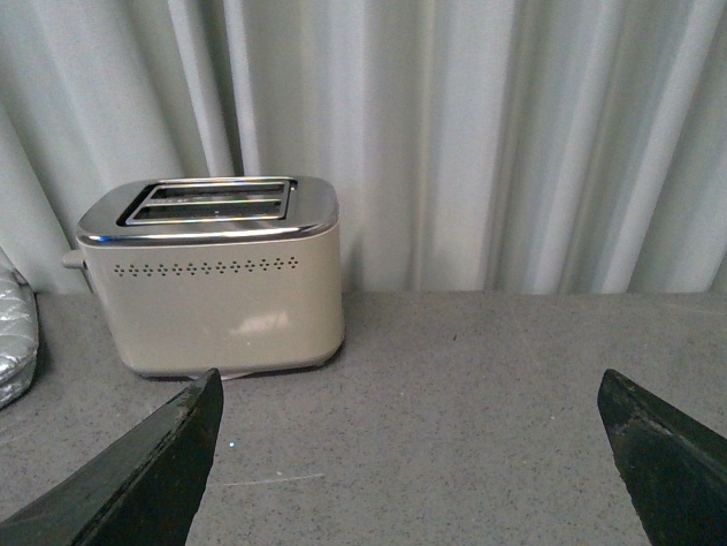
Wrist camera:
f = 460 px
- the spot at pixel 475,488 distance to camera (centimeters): 38.3
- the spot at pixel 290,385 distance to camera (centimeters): 49.3
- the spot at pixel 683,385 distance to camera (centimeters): 48.7
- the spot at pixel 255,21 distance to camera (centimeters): 52.4
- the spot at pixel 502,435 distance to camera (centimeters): 43.2
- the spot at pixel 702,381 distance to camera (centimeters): 49.2
